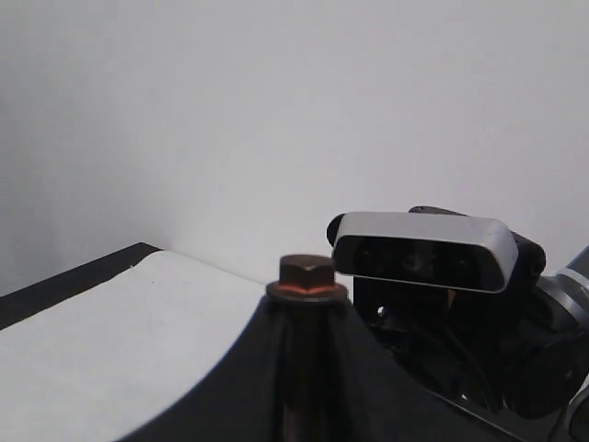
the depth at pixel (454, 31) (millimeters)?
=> 587 mm.
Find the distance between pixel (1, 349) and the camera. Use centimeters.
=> 51.6 cm.
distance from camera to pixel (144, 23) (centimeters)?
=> 75.3 cm.
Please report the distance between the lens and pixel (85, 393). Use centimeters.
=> 48.3 cm.
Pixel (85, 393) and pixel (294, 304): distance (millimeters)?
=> 477 mm.
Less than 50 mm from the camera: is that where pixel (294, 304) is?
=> No.
